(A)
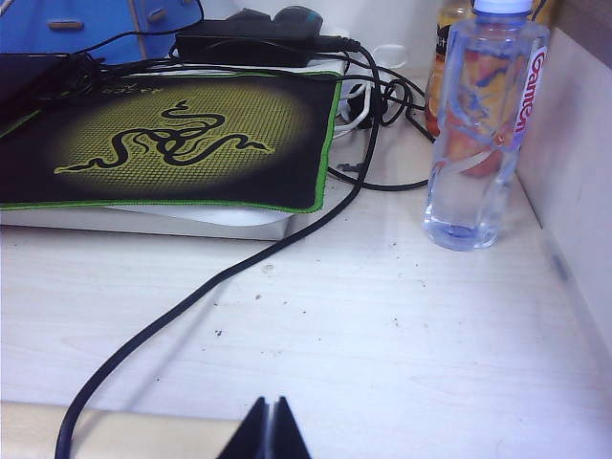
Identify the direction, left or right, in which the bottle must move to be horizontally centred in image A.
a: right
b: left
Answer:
b
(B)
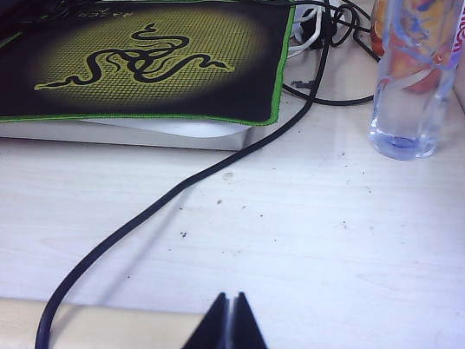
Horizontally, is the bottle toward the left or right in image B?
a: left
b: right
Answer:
b
